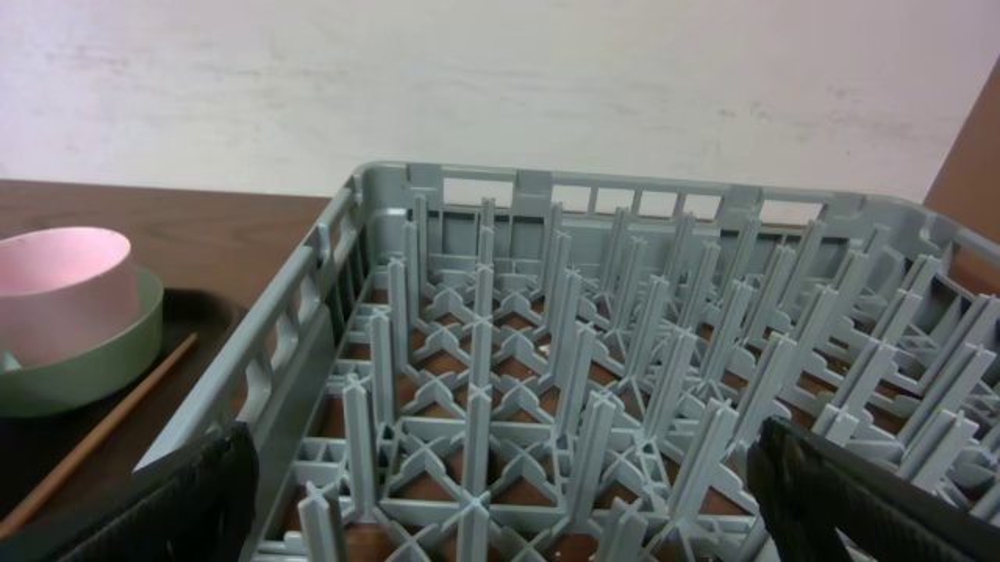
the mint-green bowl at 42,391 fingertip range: 31.2 centimeters.
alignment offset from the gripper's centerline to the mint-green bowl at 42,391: Left by 25.2 centimeters; down by 10.1 centimeters.
